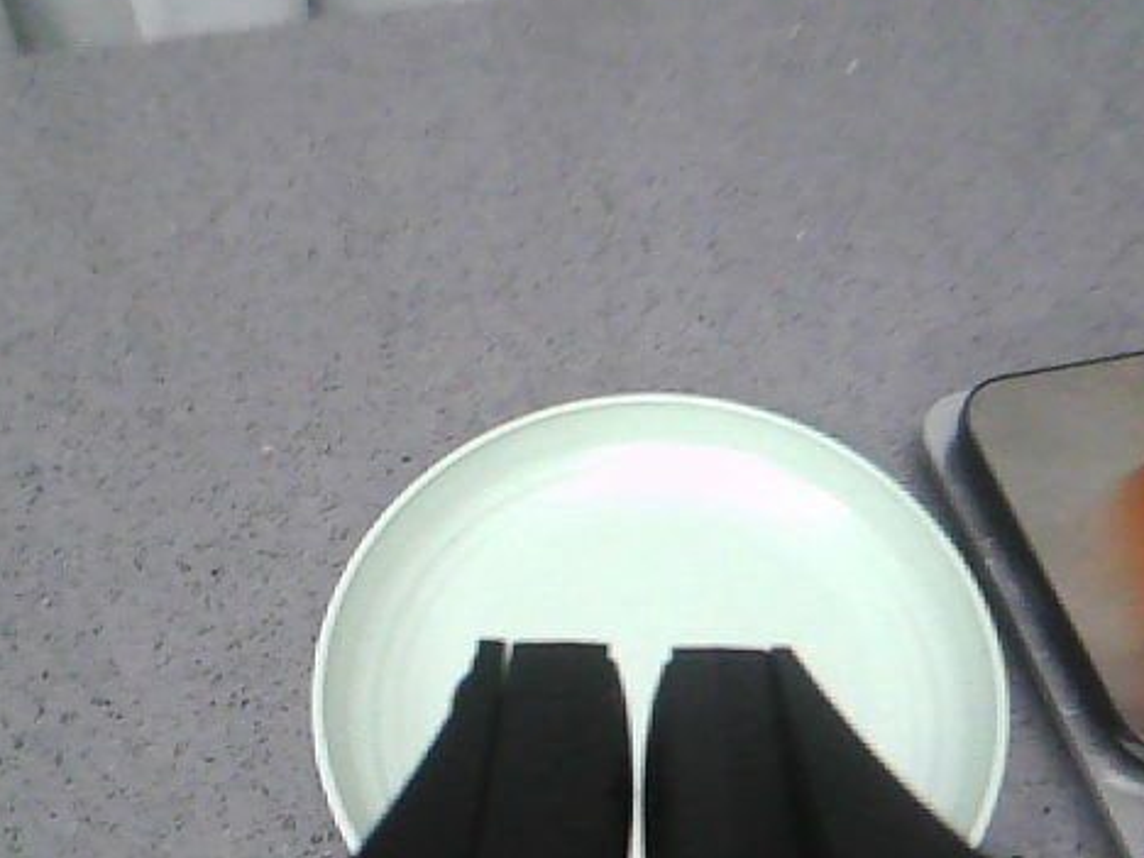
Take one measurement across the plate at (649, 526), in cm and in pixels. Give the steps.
Physical size ≈ 19.9 cm
Edges: (322, 622), (987, 616)
Apparent size = √((987 − 322)² + (622 − 616)²) = 665 px
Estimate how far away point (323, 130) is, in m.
0.551
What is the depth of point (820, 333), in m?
0.479
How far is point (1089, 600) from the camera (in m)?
0.363
